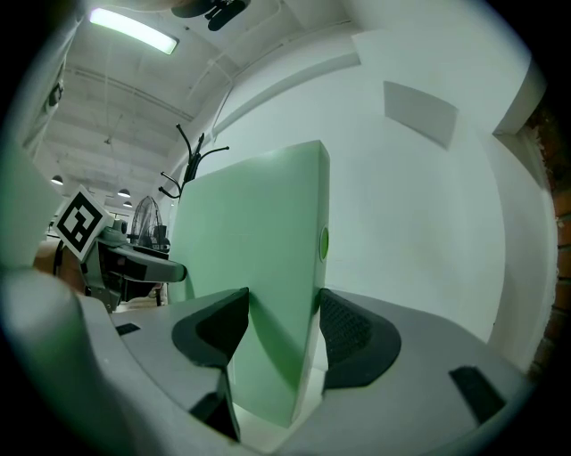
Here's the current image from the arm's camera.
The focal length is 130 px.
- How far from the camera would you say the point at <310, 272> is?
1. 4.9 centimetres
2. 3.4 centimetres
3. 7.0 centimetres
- 3
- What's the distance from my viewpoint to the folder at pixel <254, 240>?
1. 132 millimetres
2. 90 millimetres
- 2
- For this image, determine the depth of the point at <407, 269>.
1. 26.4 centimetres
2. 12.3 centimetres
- 1
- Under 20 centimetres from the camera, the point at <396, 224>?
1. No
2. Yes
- 1
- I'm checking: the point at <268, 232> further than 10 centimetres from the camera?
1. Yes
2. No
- 2
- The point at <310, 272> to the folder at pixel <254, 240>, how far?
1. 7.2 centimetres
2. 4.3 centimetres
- 2
